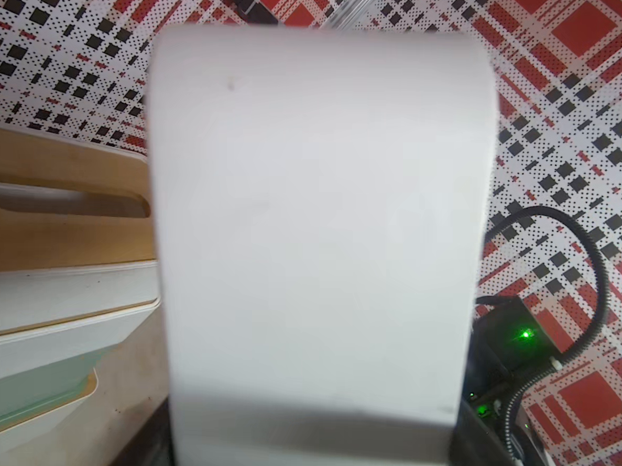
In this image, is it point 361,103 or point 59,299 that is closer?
point 361,103

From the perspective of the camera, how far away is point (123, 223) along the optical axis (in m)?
0.280

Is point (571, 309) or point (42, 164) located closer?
point (42, 164)

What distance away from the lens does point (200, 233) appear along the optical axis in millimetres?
55

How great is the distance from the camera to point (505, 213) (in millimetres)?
664

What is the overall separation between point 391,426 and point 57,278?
0.716 feet

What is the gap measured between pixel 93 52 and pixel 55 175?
42.5 cm

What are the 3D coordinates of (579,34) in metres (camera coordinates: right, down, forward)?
(0.470, -0.326, 0.598)

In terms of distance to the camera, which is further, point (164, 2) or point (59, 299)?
point (164, 2)

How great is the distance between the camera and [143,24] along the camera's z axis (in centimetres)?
56.3

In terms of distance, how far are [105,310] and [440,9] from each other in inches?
30.43

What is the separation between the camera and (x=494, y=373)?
0.373 m

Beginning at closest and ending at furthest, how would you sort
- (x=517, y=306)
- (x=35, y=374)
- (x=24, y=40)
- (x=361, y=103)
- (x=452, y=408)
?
(x=361, y=103)
(x=452, y=408)
(x=35, y=374)
(x=517, y=306)
(x=24, y=40)

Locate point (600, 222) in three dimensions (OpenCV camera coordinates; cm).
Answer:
(48.8, -1.8, 60.0)

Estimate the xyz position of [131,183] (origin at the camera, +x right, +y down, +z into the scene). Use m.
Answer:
(-0.161, -0.042, 0.313)

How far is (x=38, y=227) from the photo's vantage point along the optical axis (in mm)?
223

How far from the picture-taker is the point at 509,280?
67.0cm

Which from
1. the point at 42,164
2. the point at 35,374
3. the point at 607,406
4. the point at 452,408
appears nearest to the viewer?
the point at 452,408

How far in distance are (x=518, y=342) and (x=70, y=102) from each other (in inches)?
29.96

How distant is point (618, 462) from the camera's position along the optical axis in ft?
1.994

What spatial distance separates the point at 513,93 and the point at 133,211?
2.205ft

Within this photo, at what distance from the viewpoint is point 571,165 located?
614 mm
